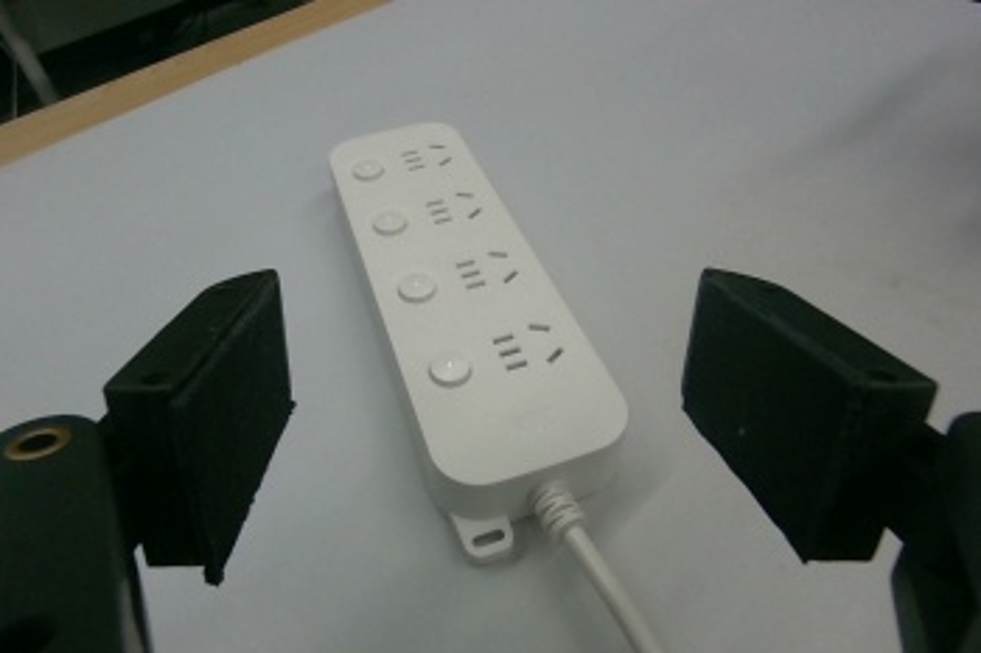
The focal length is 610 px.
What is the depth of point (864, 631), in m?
0.179
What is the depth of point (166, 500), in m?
0.074
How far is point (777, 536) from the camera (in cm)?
19.9
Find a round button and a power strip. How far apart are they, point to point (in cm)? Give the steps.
Round button: pixel (452, 365), depth ~ 21.3 cm
Power strip: pixel (517, 404), depth ~ 20.4 cm
Gap across the image ~ 2.5 cm
Depth gap = 21.3 - 20.4 = 0.9 cm
Distance = sqrt(gap across the image**2 + depth gap**2) = sqrt(2.5**2 + 0.9**2) = 2.7 cm
